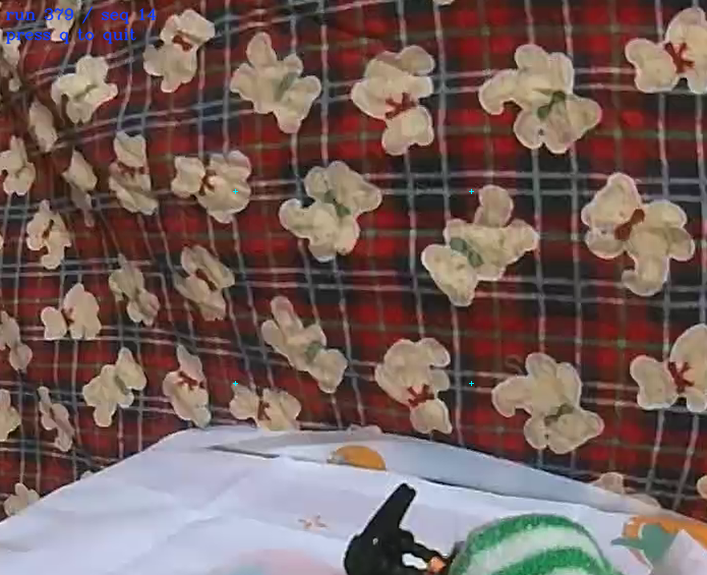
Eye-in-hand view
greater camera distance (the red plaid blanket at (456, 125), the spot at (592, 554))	red plaid blanket at (456, 125)
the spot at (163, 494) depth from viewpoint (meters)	0.418
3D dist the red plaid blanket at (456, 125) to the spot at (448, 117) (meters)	0.008
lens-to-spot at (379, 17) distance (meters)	0.411
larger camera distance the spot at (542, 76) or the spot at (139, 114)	spot at (139, 114)
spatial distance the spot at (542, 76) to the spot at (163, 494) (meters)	0.388
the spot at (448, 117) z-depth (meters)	0.401
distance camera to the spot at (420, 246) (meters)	0.420
